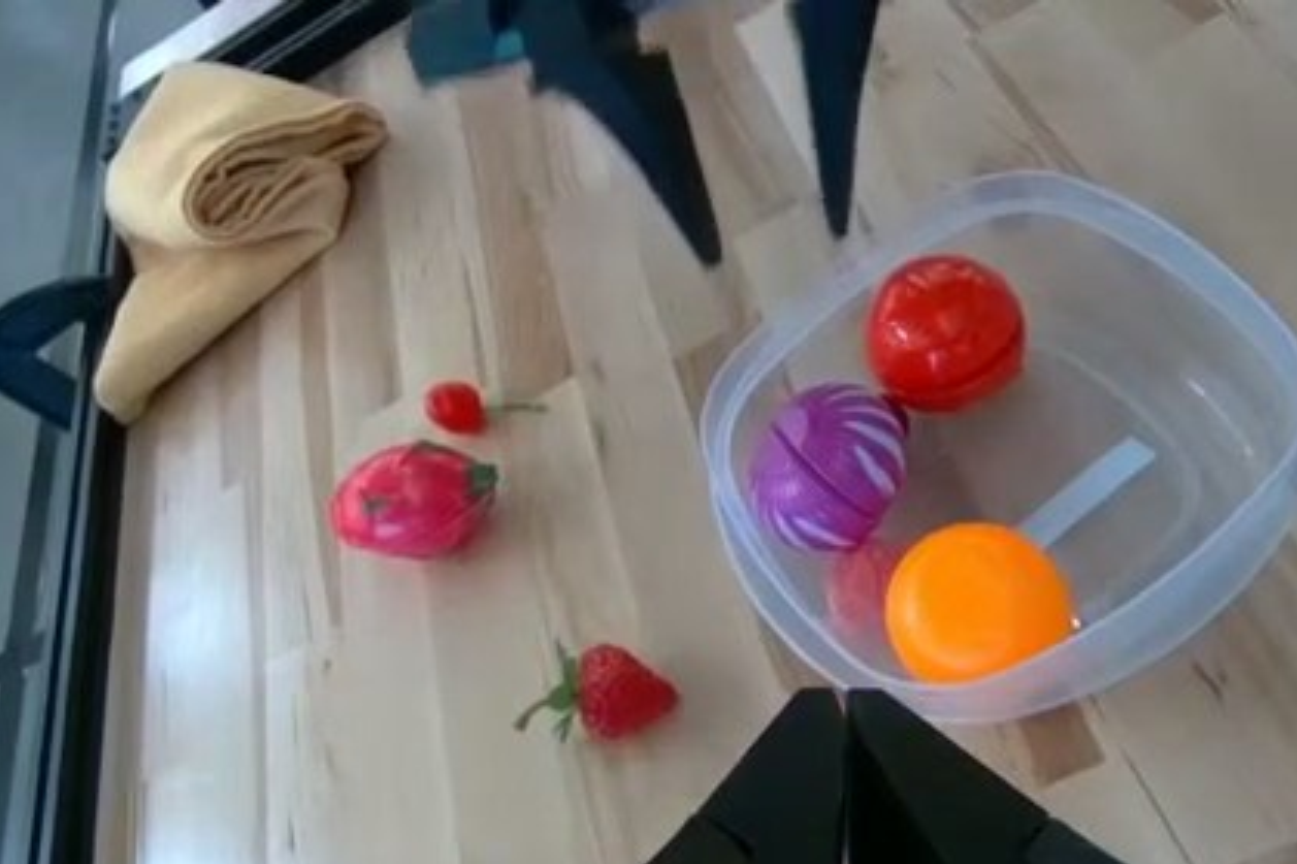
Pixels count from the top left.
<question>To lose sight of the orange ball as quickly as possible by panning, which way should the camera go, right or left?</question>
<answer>left</answer>
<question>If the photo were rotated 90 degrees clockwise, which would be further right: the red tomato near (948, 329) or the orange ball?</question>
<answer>the red tomato</answer>
